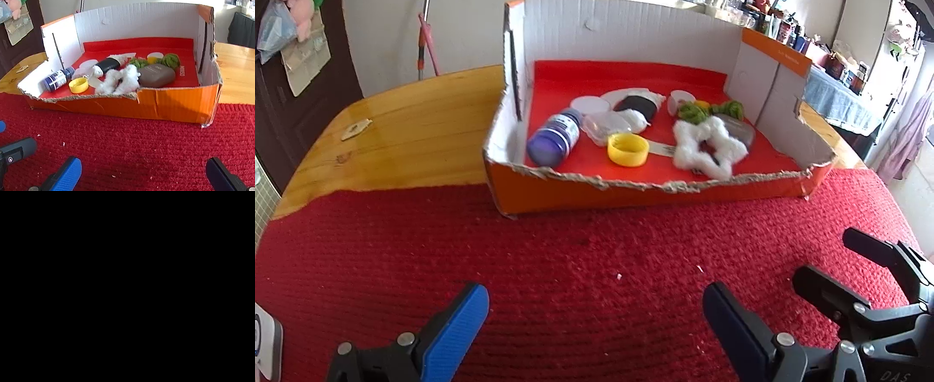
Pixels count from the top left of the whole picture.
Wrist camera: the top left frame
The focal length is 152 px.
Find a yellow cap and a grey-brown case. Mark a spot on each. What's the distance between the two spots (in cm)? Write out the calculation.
Yellow cap: at (79, 85), depth ≈ 20.6 cm
Grey-brown case: at (156, 75), depth ≈ 19.4 cm
Difference in the image plane ≈ 11.2 cm
Depth difference = 20.6 - 19.4 = 1.2 cm
Distance = √(difference in the image plane² + depth difference²) = √(11.2² + 1.2²) = 11.3 cm
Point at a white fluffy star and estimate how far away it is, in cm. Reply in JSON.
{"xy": [122, 81], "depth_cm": 20.1}
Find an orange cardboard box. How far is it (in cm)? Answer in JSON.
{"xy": [168, 105], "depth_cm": 13.7}
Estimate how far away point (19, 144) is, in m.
0.11
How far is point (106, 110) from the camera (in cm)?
16.5
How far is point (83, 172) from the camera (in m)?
0.13
